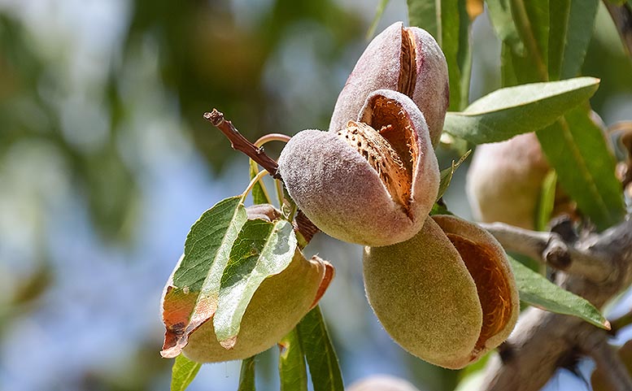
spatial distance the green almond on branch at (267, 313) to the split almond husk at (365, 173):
5.4 cm.
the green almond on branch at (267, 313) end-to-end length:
4.3 cm.
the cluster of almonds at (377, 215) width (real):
8.7 cm.
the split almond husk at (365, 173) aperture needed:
3.4 cm.
